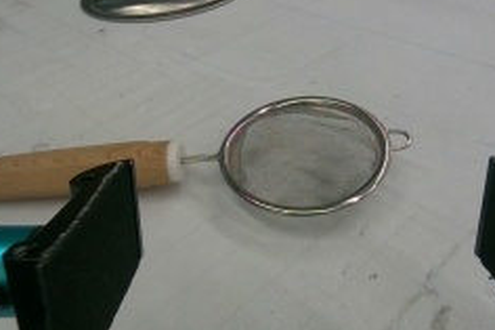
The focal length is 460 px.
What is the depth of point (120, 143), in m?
0.192
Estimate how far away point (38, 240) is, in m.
0.068
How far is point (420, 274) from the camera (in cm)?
15.3
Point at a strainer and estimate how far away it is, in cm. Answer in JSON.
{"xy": [303, 154], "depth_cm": 20.9}
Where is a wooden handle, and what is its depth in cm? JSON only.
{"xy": [26, 175], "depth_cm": 19.0}
